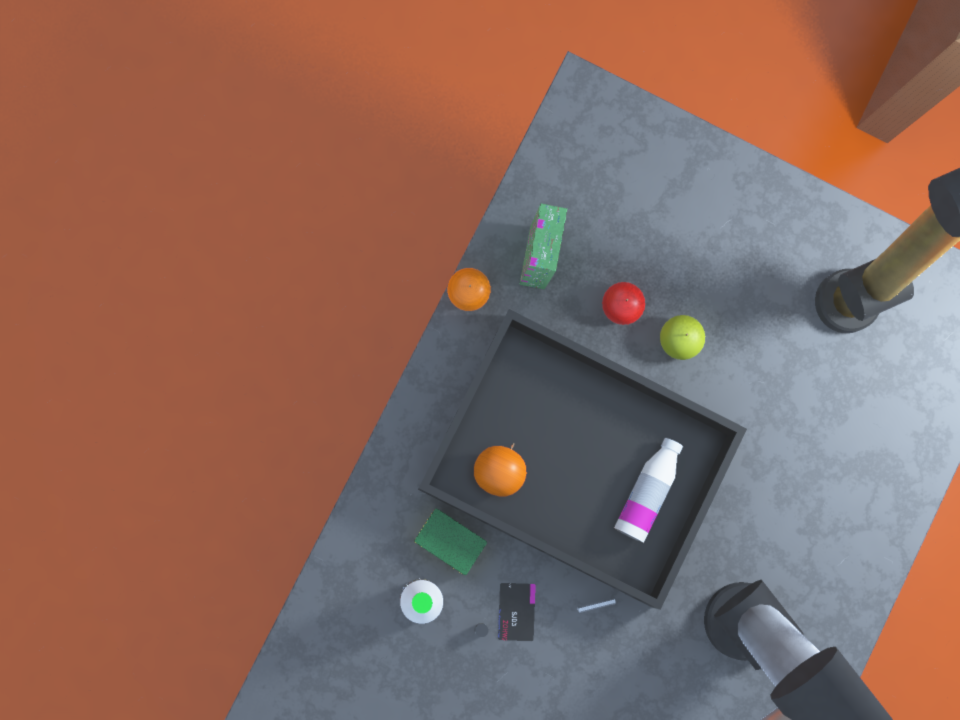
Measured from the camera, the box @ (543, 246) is 2.37 m away.
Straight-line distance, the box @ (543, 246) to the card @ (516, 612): 0.56 m.
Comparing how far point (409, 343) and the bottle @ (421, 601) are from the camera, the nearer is the bottle @ (421, 601).
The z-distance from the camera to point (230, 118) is 3.24 m.
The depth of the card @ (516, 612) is 2.49 m.
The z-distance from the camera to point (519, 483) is 2.45 m.
